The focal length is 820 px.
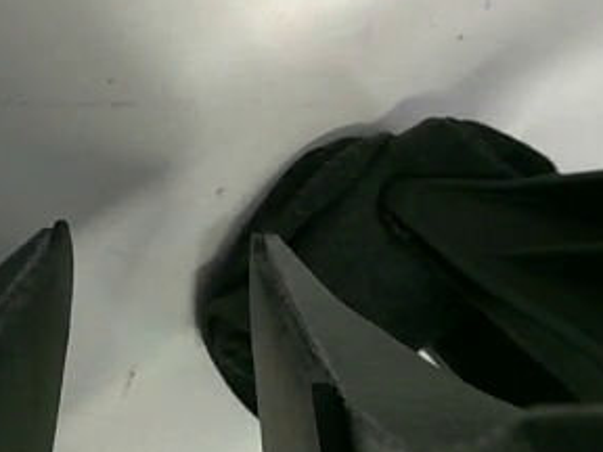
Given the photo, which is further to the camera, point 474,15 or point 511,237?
point 474,15

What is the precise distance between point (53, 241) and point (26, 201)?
1.7 centimetres

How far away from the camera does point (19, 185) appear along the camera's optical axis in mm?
143

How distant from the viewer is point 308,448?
0.079 m

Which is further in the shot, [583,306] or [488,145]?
[488,145]

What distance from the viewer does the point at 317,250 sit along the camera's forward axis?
201mm

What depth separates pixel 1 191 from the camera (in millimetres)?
140

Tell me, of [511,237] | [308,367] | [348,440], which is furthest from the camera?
[511,237]

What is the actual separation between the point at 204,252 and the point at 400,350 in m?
0.106

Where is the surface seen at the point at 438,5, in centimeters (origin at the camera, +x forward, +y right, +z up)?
(23.2, 3.8, 6.2)

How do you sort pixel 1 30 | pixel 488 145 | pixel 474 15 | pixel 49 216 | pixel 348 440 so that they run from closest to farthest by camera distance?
1. pixel 348 440
2. pixel 1 30
3. pixel 49 216
4. pixel 488 145
5. pixel 474 15

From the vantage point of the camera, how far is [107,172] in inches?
6.26

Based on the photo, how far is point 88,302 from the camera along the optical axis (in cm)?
17.1

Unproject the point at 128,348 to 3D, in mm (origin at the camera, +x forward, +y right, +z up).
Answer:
(190, -40, -28)

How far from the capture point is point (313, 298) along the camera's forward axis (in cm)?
11.1

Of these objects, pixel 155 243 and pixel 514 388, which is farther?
pixel 514 388

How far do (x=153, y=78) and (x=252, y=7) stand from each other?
29 millimetres

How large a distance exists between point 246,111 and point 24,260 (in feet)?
0.252

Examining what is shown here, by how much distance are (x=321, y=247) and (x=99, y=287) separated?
0.185ft

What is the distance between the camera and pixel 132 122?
6.22 inches

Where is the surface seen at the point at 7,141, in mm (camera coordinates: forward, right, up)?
(136, -51, 15)

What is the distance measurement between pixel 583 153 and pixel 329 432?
349 mm

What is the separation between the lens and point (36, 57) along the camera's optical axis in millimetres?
134
